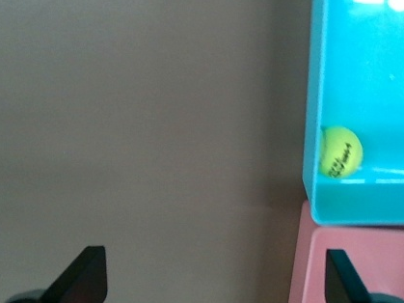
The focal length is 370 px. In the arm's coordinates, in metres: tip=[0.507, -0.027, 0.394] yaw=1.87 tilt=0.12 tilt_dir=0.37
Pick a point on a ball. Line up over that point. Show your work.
Ball: pixel (339, 151)
Going straight down, the gripper lands at: (230, 105)
Offset right in the image ≈ 0.136 m
Offset up in the image ≈ -0.049 m
Image right, in the arm's axes = (cos(yaw), sin(yaw)) = (cos(1.87), sin(1.87)) = (-0.295, 0.956)
Image up, in the arm's axes = (-sin(yaw), cos(yaw)) = (-0.956, -0.295)
Move = offset right × image right + offset up × image up = 0.136 × (-0.295, 0.956) + (-0.049) × (-0.956, -0.295) = (0.007, 0.144) m
New position = tip + move = (0.507, -0.027) + (0.007, 0.144) = (0.514, 0.117) m
Distance to move = √(0.007² + 0.144²) = 0.144 m
Lined up already (within 0.02 m)? 0.144 ≥ 0.02, so no
